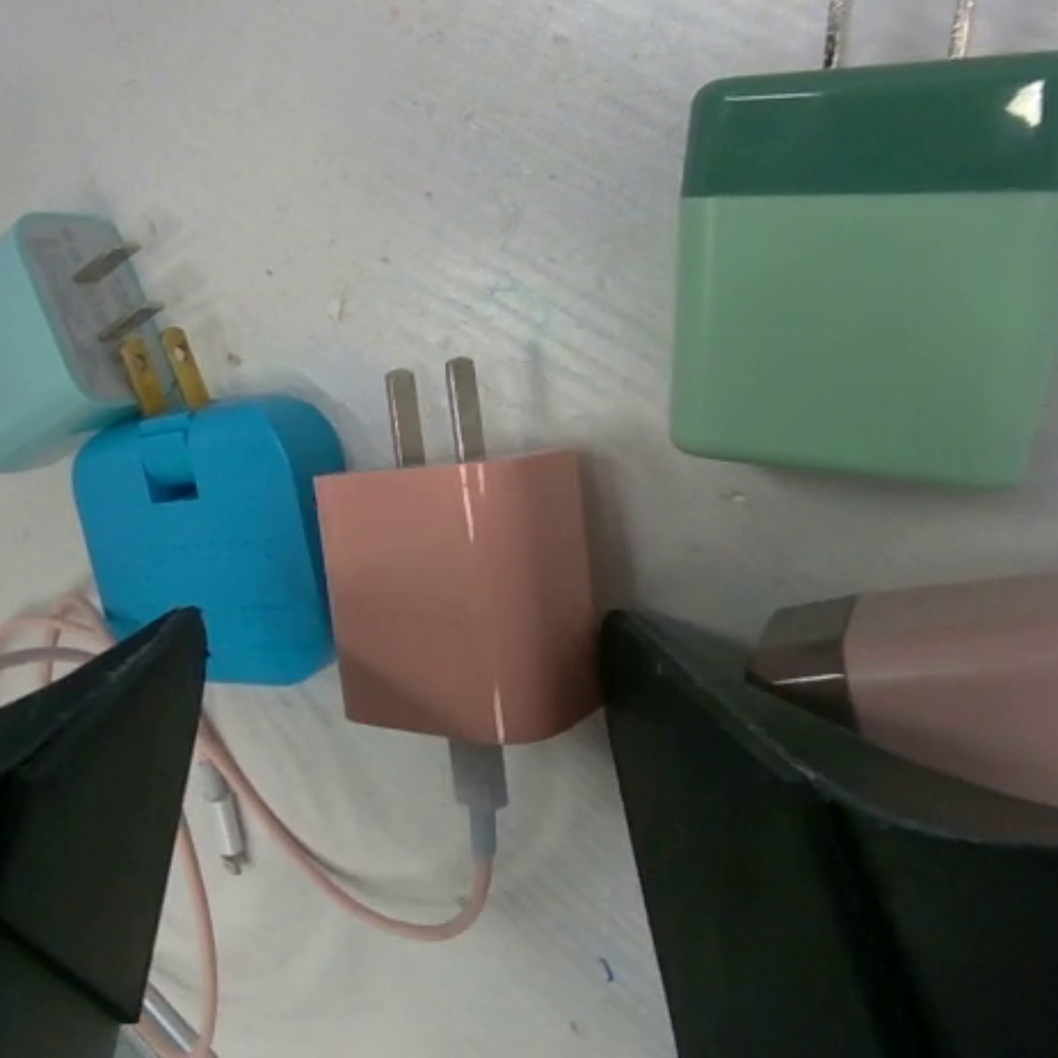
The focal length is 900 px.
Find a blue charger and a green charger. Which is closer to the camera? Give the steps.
Blue charger: at (195, 499), depth ≈ 17.7 cm
Green charger: at (885, 213), depth ≈ 9.4 cm
Comparison: 9.4 < 17.7
Closer to the camera: green charger
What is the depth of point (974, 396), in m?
0.09
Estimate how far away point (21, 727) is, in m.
0.09
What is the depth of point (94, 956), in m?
0.10
